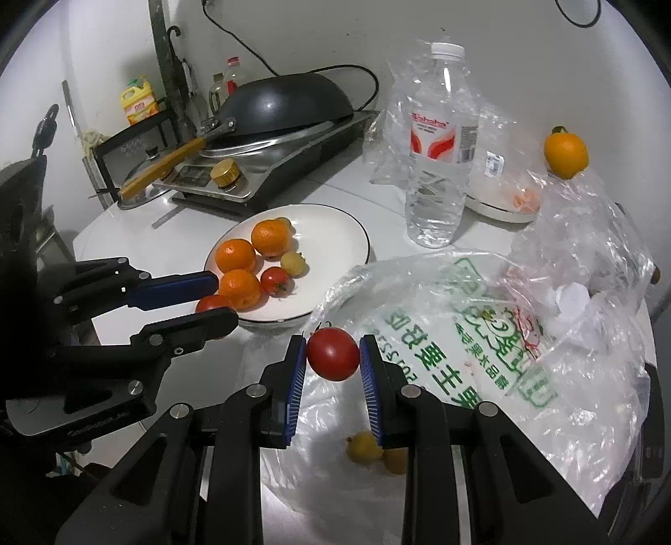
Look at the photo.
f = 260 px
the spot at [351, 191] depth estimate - 39.7 cm.
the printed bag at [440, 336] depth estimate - 20.9 cm.
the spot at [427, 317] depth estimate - 22.3 cm.
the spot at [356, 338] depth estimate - 21.0 cm.
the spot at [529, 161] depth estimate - 24.5 cm.
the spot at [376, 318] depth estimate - 22.2 cm.
